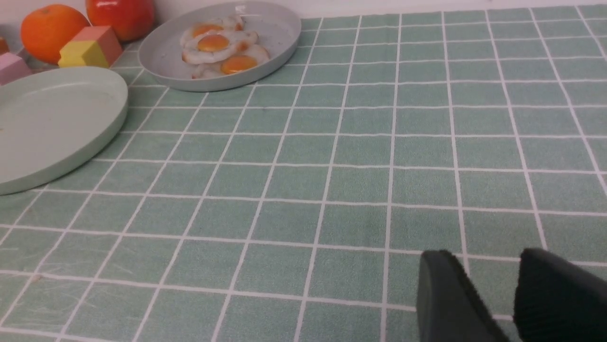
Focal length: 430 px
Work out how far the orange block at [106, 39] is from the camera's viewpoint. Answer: 51.3 cm
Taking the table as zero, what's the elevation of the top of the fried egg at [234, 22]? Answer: 2.3 cm
